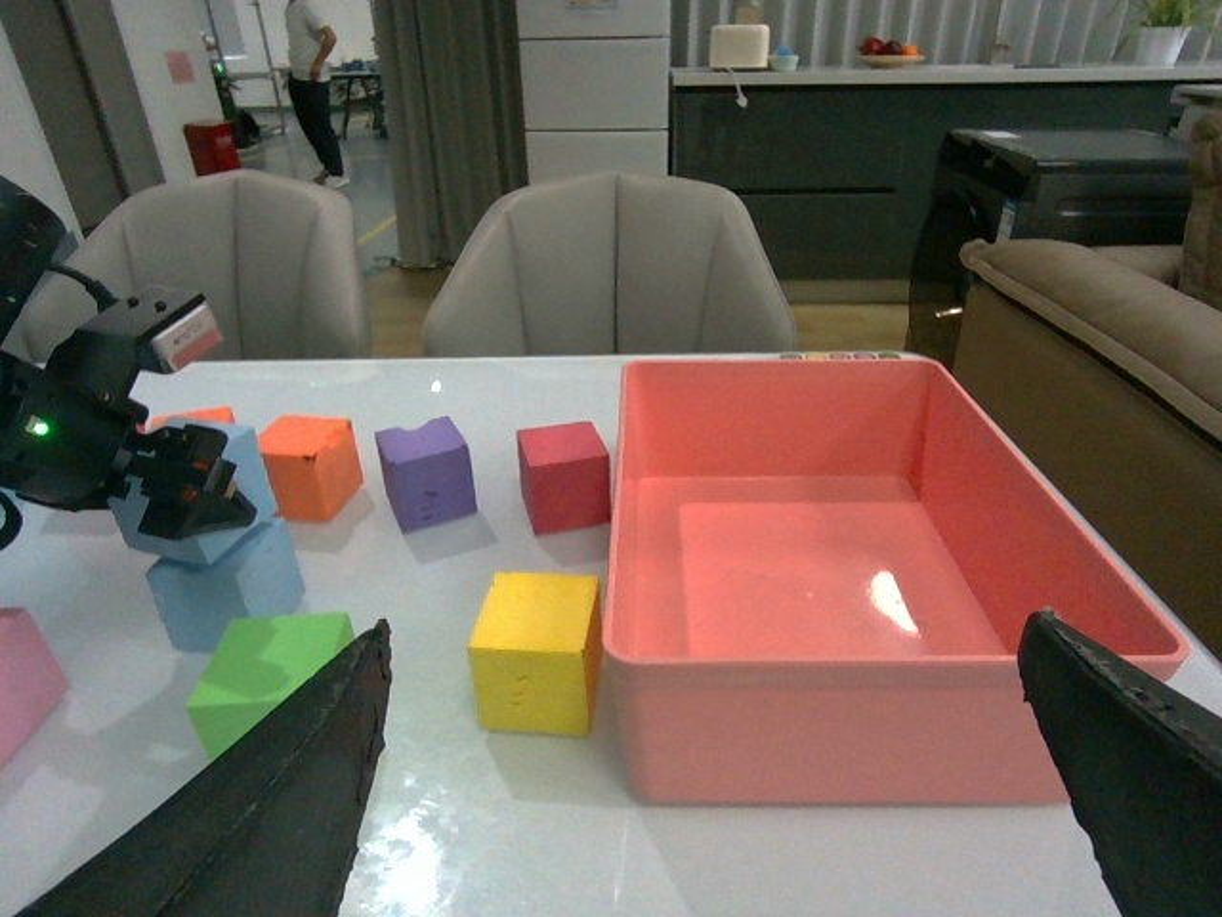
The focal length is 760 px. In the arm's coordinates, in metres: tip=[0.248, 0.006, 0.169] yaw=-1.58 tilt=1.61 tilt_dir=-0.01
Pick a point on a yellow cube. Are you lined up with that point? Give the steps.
Yellow cube: pixel (537, 639)
Where the gripper would land if lowered vertically: below the picture
Error right in the picture ~ -0.053 m
Error up in the picture ~ 0.223 m
Picture right, in the arm's axes = (cos(yaw), sin(yaw)) = (cos(-1.58), sin(-1.58)) = (-0.009, -1.000)
Picture up, in the arm's axes = (-sin(yaw), cos(yaw)) = (1.000, -0.009)
Move = error right * picture right + error up * picture up = -0.053 * (-0.009, -1.000) + 0.223 * (1.000, -0.009) = (0.223, 0.051) m
New position = tip + move = (0.248, 0.006) + (0.223, 0.051) = (0.471, 0.057) m
Distance to move = sqrt(0.223**2 + 0.051**2) = 0.229 m
Lined up (within 0.02 m)? 0.229 >= 0.02, so no
